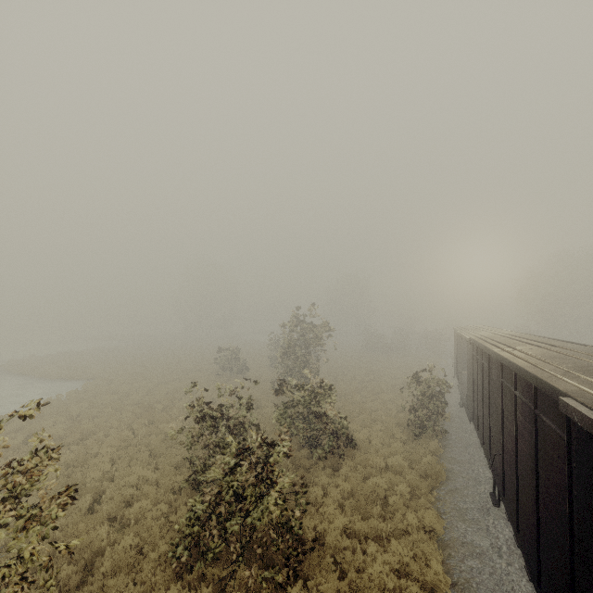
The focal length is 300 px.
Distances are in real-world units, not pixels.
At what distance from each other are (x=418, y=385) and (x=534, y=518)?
1011 cm

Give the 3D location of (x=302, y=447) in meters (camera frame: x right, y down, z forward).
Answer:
(0.28, 7.06, 13.90)

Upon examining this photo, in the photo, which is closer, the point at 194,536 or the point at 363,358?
the point at 194,536

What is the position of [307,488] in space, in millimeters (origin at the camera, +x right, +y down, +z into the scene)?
(378, 6819, 10516)

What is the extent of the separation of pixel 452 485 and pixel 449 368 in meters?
25.6

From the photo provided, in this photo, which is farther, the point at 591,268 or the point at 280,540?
the point at 591,268

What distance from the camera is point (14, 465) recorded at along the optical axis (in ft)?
14.1

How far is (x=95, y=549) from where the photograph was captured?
7.59 meters

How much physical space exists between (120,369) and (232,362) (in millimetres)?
11710

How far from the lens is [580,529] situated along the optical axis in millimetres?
3412

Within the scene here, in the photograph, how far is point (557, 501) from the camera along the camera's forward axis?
412cm

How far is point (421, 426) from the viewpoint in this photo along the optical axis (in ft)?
49.5

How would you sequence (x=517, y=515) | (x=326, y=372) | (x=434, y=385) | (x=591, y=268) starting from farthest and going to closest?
1. (x=591, y=268)
2. (x=326, y=372)
3. (x=434, y=385)
4. (x=517, y=515)

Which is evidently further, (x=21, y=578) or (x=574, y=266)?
(x=574, y=266)

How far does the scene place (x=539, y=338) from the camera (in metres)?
10.0

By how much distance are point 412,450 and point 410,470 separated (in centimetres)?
125

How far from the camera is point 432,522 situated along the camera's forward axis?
837cm

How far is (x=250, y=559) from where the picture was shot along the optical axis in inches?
289

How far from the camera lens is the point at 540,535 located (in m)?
4.77

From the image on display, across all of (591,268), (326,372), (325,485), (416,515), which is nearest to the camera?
(416,515)
